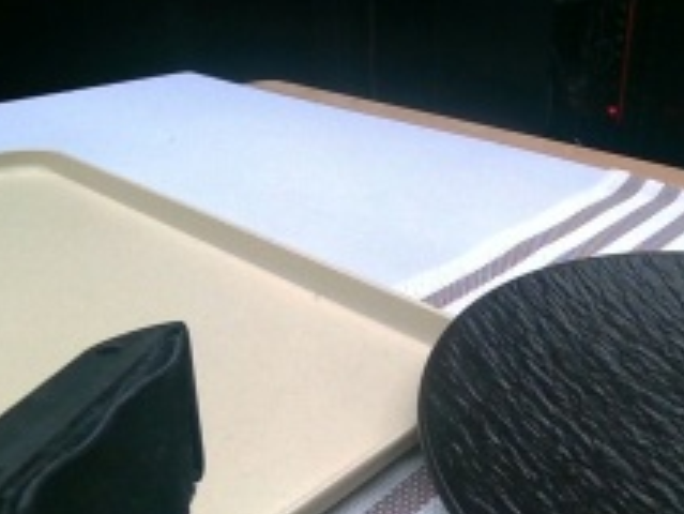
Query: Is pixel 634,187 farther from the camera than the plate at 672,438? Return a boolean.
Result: True
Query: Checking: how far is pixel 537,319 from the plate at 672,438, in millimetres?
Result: 66 mm
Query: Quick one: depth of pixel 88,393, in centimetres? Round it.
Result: 8 cm
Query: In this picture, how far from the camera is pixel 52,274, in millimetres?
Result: 340 mm
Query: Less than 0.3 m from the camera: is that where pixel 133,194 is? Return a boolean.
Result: False
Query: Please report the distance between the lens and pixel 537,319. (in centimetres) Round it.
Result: 24 cm
